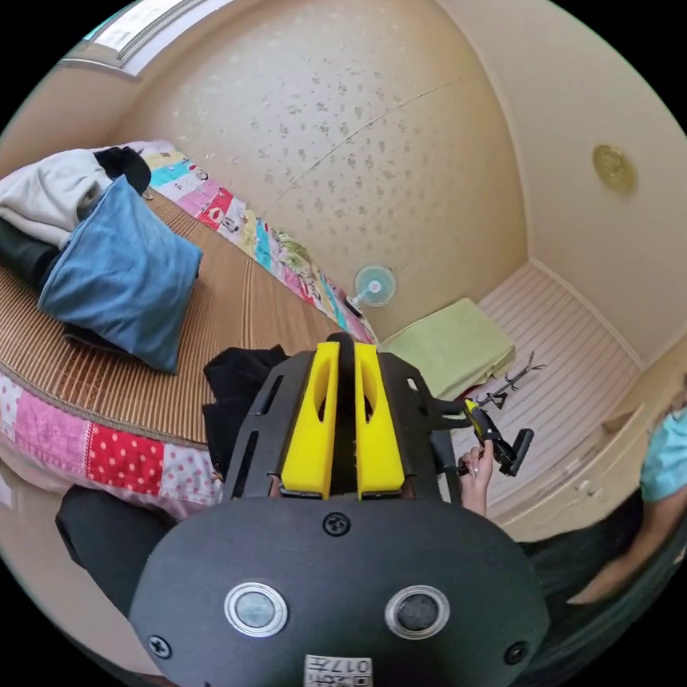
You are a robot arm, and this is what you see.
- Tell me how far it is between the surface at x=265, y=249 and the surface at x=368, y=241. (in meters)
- It comes to 1.036 meters.
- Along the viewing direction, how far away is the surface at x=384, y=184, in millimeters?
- Roughly 1583 millimeters.
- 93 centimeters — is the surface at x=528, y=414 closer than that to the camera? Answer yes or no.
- No
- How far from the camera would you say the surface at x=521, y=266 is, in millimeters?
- Around 2635 millimeters.
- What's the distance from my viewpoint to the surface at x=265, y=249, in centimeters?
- The depth is 121.6 centimeters.
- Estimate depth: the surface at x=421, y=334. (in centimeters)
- I'd estimate 273.5 centimeters.
